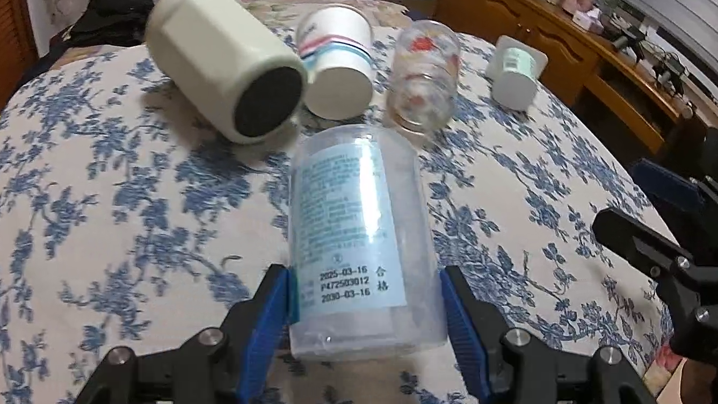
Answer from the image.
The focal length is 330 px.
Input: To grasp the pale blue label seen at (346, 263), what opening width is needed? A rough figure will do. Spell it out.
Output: thirty-three millimetres
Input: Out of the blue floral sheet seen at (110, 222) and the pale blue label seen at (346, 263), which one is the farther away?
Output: the blue floral sheet
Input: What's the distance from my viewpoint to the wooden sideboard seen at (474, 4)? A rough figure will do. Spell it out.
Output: one thousand four hundred sixty-six millimetres
